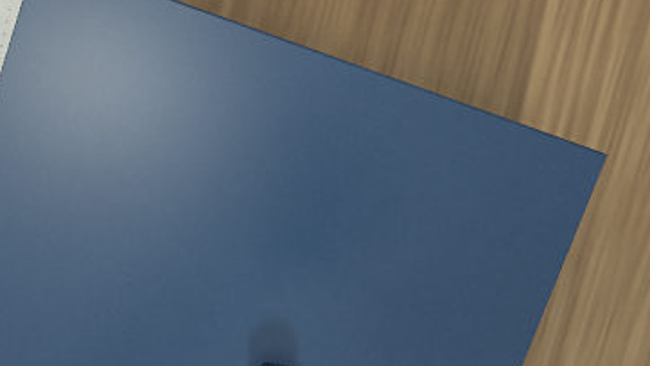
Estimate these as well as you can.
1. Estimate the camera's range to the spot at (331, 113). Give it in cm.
16.3 cm
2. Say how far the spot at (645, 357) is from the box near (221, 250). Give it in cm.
19.3 cm
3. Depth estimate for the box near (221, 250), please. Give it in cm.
16.7 cm
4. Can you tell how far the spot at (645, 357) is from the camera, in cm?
24.8 cm
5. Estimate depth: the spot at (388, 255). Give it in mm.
169 mm
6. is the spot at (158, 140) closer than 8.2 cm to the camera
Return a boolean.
false
